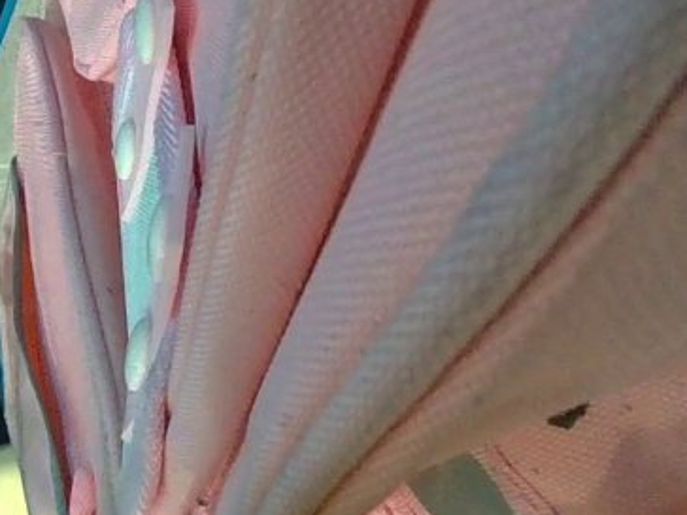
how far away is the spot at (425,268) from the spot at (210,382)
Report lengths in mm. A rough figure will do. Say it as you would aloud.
forty-one millimetres
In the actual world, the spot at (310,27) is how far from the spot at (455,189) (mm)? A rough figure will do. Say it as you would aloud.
twenty-two millimetres
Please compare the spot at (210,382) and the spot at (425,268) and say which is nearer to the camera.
the spot at (425,268)
